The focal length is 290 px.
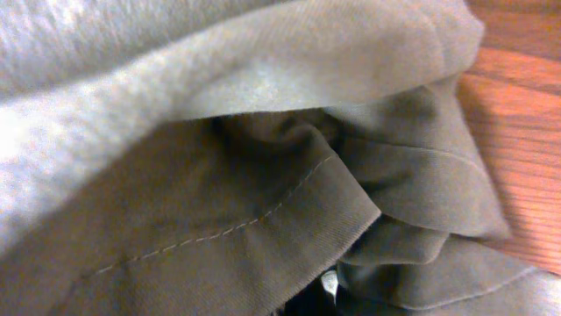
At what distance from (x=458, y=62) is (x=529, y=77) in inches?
1.32

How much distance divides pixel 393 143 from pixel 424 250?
2.09 inches

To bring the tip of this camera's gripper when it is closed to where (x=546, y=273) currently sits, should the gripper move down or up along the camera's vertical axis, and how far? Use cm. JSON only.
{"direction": "down", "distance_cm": 2.6}

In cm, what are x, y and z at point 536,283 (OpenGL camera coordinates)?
(13.5, -6.6, -14.7)

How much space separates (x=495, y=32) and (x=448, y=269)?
0.120 metres

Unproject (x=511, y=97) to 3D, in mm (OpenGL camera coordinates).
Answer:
(117, 29, -141)

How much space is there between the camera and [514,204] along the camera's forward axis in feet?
0.481

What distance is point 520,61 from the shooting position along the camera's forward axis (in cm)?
13.8

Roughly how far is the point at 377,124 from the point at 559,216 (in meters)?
0.103

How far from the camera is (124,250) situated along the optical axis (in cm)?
13.1

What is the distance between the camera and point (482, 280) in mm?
143

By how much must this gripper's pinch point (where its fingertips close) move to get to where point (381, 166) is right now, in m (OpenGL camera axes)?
(0.053, 0.030, -0.049)

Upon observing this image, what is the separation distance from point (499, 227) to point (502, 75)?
0.077 metres

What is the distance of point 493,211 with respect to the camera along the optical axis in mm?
144

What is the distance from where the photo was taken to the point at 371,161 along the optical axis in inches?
5.77

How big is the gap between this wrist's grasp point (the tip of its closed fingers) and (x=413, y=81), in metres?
0.111

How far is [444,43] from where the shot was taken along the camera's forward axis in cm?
14.2

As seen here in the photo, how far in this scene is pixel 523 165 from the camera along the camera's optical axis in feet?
0.471

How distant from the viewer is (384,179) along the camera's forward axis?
0.142 m

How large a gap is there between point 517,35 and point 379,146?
0.084m

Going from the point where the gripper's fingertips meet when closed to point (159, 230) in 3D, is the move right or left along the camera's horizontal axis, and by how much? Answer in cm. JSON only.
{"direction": "left", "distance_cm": 5.6}

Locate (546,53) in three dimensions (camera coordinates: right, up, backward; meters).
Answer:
(0.129, 0.049, -0.136)
